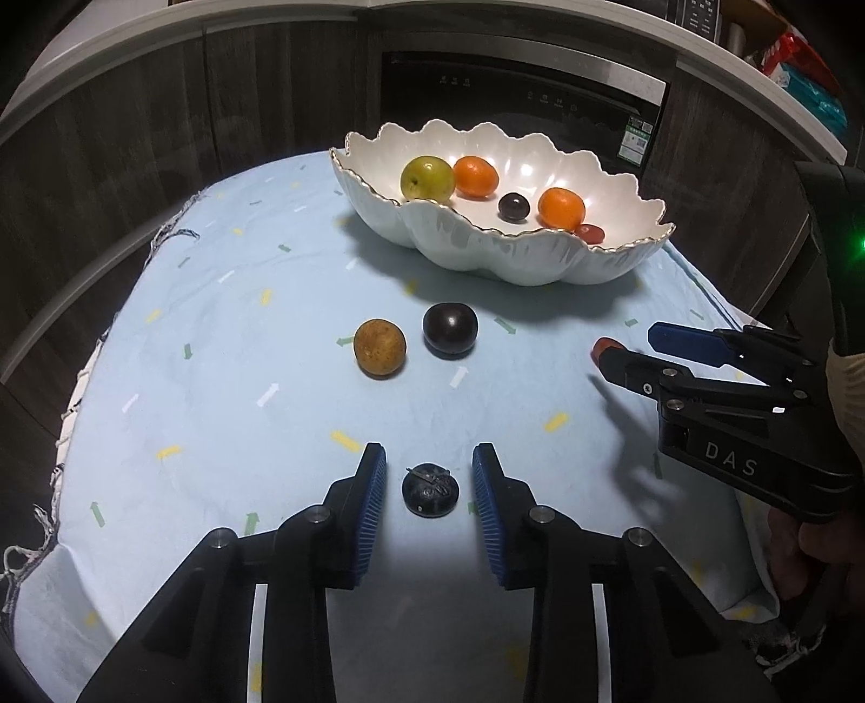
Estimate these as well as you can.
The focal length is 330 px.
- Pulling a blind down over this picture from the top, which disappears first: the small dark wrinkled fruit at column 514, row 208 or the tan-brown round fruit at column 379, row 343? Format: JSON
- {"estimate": "the small dark wrinkled fruit"}
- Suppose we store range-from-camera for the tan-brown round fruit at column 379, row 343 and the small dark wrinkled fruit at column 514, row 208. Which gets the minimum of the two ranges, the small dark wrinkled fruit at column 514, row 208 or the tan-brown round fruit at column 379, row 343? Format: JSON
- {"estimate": "the tan-brown round fruit"}
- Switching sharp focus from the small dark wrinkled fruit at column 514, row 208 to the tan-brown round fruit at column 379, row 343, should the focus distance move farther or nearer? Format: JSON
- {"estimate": "nearer"}
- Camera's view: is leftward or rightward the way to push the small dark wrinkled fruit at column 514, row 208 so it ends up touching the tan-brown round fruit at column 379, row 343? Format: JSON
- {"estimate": "leftward"}
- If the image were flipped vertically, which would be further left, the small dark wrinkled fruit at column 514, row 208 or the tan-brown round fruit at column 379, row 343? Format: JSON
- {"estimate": "the tan-brown round fruit"}
